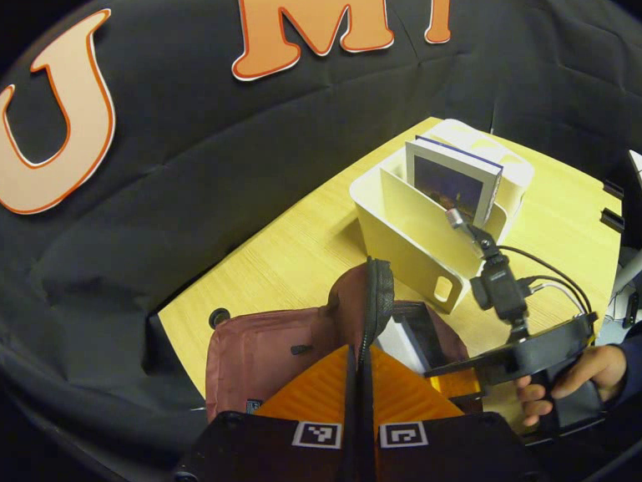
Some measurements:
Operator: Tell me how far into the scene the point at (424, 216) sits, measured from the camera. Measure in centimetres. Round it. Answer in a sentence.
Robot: In this image, the depth of the point at (424, 216) is roughly 44 centimetres.
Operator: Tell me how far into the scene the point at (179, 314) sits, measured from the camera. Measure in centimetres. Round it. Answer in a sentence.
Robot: In this image, the depth of the point at (179, 314) is roughly 56 centimetres.
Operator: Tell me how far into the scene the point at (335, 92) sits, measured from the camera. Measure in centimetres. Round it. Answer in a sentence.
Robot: In this image, the depth of the point at (335, 92) is roughly 46 centimetres.
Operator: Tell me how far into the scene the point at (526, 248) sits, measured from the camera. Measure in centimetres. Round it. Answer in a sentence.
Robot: In this image, the depth of the point at (526, 248) is roughly 45 centimetres.
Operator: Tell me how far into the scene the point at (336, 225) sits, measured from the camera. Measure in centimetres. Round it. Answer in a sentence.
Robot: In this image, the depth of the point at (336, 225) is roughly 62 centimetres.
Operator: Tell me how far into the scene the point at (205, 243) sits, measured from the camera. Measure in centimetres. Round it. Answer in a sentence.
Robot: In this image, the depth of the point at (205, 243) is roughly 54 centimetres.
